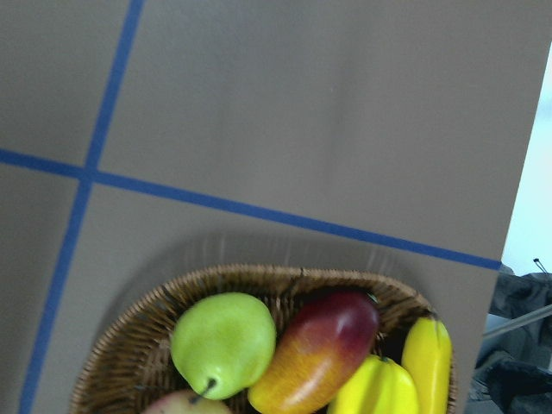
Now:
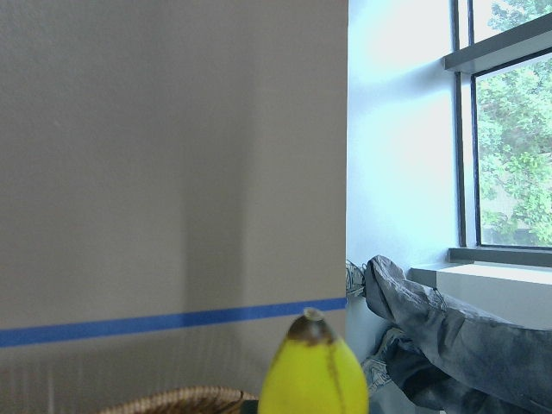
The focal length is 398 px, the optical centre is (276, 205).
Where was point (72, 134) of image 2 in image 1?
[335, 93]
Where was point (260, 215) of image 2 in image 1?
[446, 177]
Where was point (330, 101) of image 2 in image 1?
[520, 97]
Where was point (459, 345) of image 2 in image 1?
out of view
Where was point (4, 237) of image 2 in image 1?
[287, 152]
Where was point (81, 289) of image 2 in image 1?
[321, 197]
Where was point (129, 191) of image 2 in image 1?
[361, 138]
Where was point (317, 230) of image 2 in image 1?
[487, 200]
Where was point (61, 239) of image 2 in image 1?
[316, 161]
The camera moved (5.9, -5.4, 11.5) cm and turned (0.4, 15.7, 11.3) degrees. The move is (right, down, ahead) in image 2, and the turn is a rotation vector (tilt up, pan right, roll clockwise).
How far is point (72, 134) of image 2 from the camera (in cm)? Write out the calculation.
Same point in image 1: (335, 93)
Lens distortion: small
Without the rotation = (335, 93) rotated by (-0.4, -15.7, -11.3) degrees = (203, 97)
Disparity in x = 203 - 72 = 131 px
Pixels from centre = 203 - 276 = -73 px
Depth = (focal length * move right - pixels from centre * move ahead) / disparity = (398 * 5.9 - (-73) * 11.5) / 131 = (2348.2 - (-839.5)) / 131 = 3187.7 / 131 = 24.3 cm
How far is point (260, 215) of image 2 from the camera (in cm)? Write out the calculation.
Same point in image 1: (446, 177)
Lens distortion: small
Without the rotation = (446, 177) rotated by (-0.4, -15.7, -11.3) degrees = (321, 162)
Disparity in x = 321 - 260 = 61 px
Pixels from centre = 321 - 276 = 45 px
Depth = (focal length * move right - pixels from centre * move ahead) / disparity = (398 * 5.9 - 45 * 11.5) / 61 = (2348.2 - 517.5) / 61 = 1830.7 / 61 = 30.0 cm
